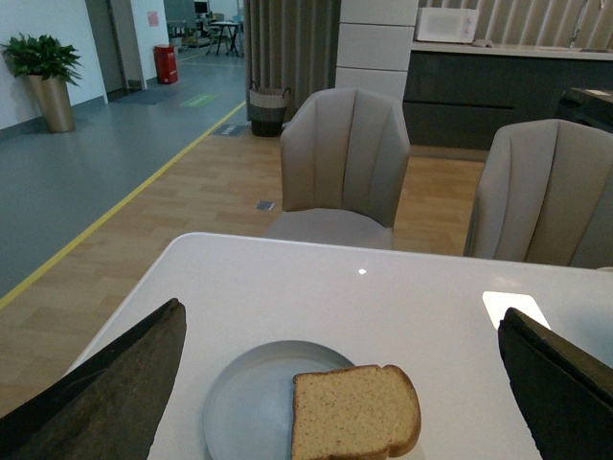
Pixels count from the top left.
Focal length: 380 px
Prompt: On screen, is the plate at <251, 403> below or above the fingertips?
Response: Below

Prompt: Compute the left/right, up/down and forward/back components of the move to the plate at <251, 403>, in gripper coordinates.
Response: 7.4 centimeters left, 33.2 centimeters down, 21.6 centimeters forward

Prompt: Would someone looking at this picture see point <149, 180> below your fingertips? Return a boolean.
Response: False

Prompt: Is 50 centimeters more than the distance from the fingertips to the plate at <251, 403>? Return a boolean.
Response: True

